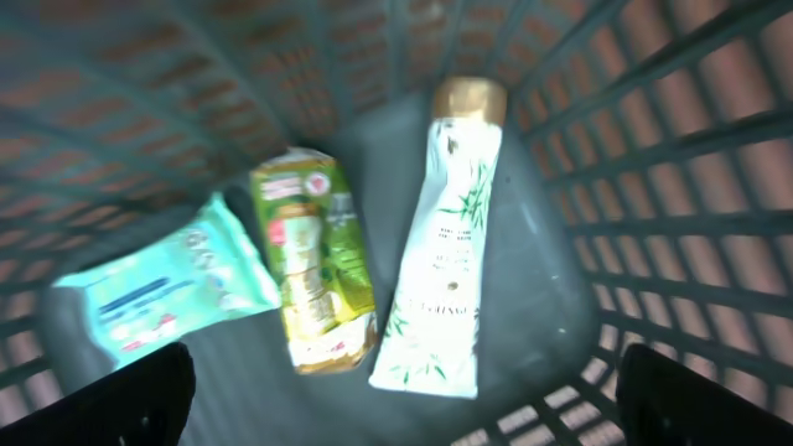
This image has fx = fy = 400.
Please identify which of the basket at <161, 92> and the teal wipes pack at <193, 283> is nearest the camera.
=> The nearer one is the basket.
